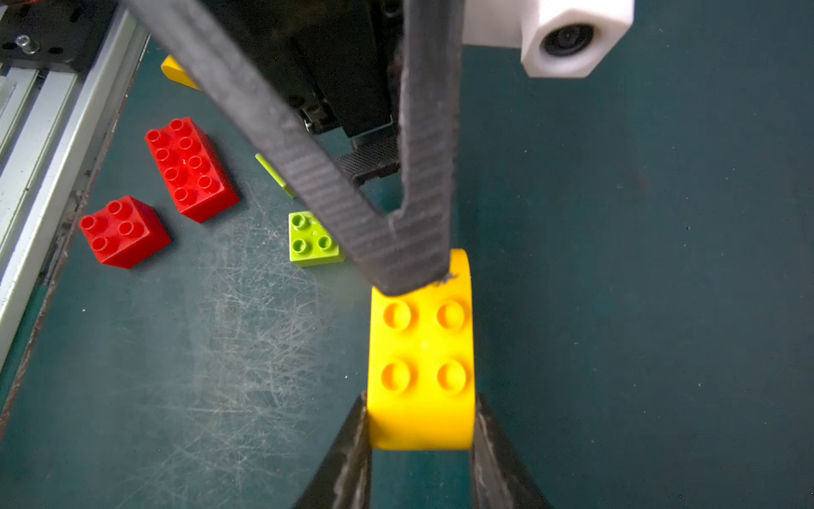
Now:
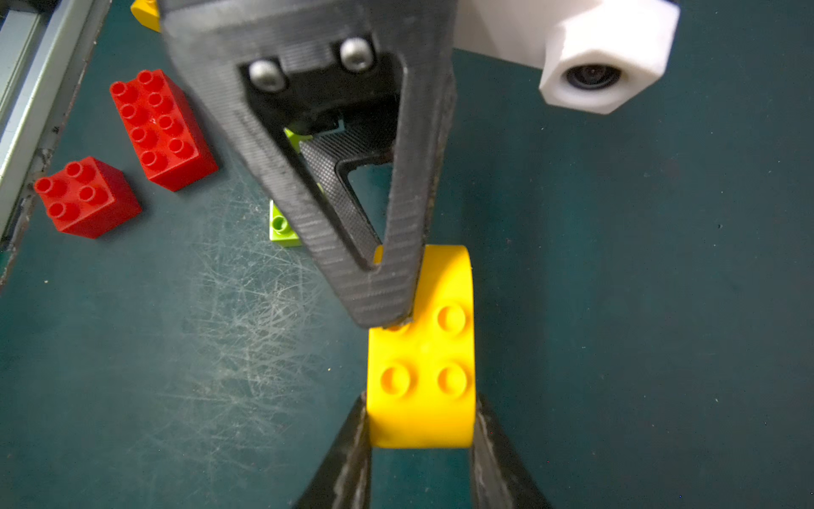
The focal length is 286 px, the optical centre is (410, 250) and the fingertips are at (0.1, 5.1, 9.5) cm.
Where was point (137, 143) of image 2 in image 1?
[169, 182]
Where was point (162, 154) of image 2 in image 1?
[192, 190]
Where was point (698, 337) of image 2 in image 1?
[678, 329]
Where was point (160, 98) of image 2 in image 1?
[190, 142]
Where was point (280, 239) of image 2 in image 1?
[299, 259]
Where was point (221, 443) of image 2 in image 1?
[248, 452]
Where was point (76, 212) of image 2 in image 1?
[115, 245]
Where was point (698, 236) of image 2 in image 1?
[670, 238]
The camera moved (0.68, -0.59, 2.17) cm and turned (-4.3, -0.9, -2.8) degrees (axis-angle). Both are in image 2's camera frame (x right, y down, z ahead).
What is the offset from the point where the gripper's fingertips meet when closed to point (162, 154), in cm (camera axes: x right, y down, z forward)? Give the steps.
In image 1: (192, 190)
Lens distortion: small
With the camera's turn undone = (192, 190) rotated by (4.3, 0.9, 2.8) degrees = (198, 157)
Shift in x = 198 - 162 = 36 px
Pixels from centre = 198 - 410 = -212 px
Depth = (focal length * move right - pixels from centre * move ahead) / shift = (286 * 0.68 - (-212) * 2.17) / 36 = (194.48 - (-460.04)) / 36 = 654.52 / 36 = 18.2 cm
Right of the camera ≈ -15.8 cm
Down from the camera ≈ -5.7 cm
From the fingertips = (right, down, depth) - fingertips = (-15.8, -5.7, 18.2) - (0.1, 5.1, 9.5) = (-15.9, -10.8, 8.7) cm
Is that point where the fingertips would close? no
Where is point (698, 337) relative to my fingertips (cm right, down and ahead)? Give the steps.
In image 1: (678, 329)
Lens distortion: small
With the camera's turn undone = (678, 329) rotated by (4.3, 0.9, 2.8) degrees = (678, 320)
Shift in x = 678 - 698 = -20 px
Pixels from centre = 678 - 410 = 268 px
Depth = (focal length * move right - pixels from centre * move ahead) / shift = (286 * 0.68 - 268 * 2.17) / (-20) = (194.48 - 581.56) / (-20) = -387.08 / (-20) = 19.4 cm
Right of the camera ≈ 19.6 cm
Down from the camera ≈ 5.5 cm
From the fingertips = (right, down, depth) - fingertips = (19.6, 5.5, 19.4) - (0.1, 5.1, 9.5) = (19.5, 0.4, 9.9) cm
Is that point where the fingertips would close? no
